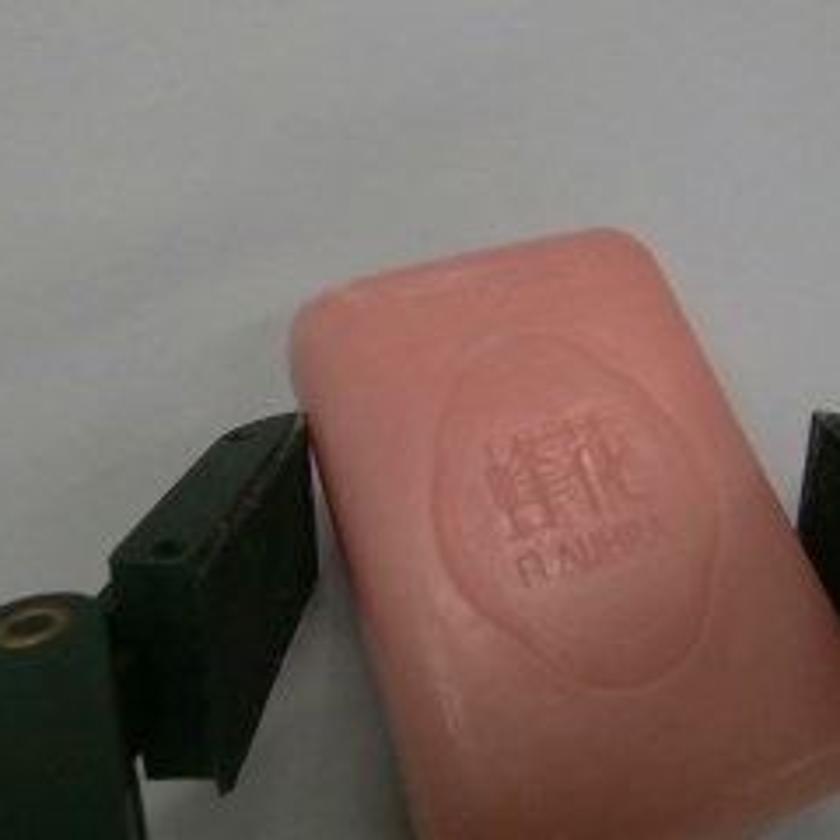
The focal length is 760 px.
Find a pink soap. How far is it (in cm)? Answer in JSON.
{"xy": [621, 680], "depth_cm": 8.1}
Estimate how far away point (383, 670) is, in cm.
8.5
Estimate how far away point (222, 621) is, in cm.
6.8
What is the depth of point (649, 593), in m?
0.085
